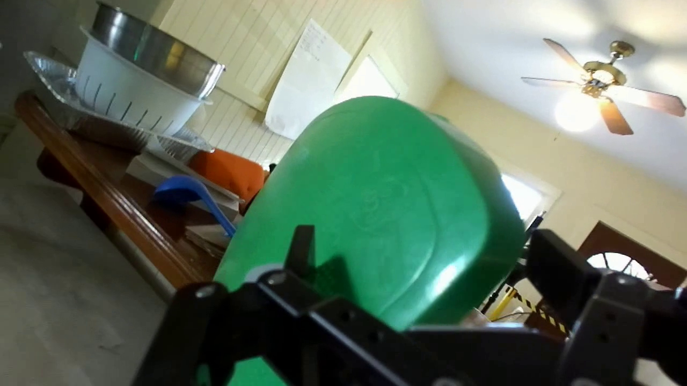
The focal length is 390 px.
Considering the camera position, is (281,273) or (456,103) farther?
(456,103)

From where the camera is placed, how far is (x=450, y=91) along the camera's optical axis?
15.522ft

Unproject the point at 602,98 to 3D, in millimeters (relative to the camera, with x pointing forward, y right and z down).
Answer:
(2770, 1797, -677)

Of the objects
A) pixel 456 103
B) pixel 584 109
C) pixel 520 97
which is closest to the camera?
pixel 584 109

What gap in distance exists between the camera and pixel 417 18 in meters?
3.51

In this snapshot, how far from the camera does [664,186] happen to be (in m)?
3.84

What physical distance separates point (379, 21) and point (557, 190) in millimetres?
2640

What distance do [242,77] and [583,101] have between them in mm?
2470

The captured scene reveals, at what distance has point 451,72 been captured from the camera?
179.55 inches

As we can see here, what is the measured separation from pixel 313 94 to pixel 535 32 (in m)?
1.68

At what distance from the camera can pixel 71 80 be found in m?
0.78

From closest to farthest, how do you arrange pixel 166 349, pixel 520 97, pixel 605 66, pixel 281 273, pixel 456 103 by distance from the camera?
pixel 166 349, pixel 281 273, pixel 605 66, pixel 520 97, pixel 456 103

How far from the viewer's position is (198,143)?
0.87 meters

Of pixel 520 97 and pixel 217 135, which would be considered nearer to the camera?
pixel 217 135

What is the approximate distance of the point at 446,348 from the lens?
0.293 ft

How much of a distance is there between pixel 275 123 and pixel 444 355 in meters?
2.84

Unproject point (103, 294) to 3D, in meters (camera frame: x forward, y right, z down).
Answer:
(0.599, -0.370, 0.152)

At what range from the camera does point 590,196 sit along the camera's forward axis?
4098 millimetres

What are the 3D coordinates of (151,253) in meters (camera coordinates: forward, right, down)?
(0.532, -0.264, 0.079)

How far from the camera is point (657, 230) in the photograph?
12.658 ft

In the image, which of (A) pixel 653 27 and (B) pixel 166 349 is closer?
(B) pixel 166 349

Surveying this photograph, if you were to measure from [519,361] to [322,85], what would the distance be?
3054 millimetres

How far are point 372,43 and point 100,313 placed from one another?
10.001 ft
